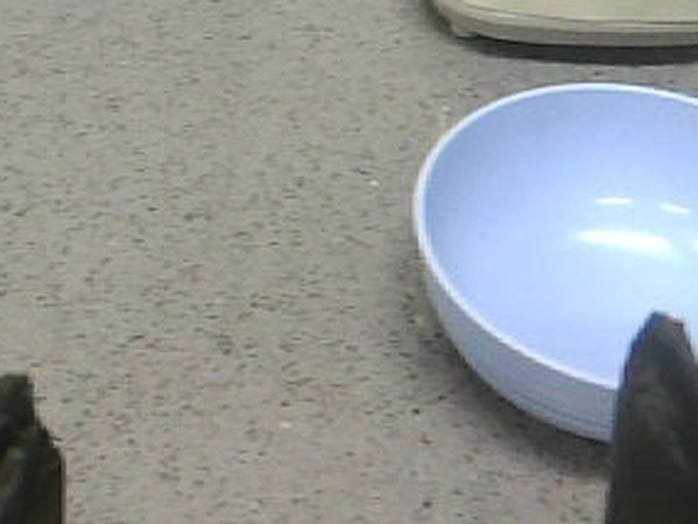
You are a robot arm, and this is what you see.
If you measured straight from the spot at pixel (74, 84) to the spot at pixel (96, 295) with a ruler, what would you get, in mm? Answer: 118 millimeters.
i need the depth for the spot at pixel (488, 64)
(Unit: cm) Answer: 50 centimeters.
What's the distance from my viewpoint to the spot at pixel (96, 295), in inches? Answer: 16 inches.
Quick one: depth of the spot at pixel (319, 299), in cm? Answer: 40 centimeters.
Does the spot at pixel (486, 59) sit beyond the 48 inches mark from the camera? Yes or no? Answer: No.
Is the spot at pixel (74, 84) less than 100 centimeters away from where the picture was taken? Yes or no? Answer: Yes.
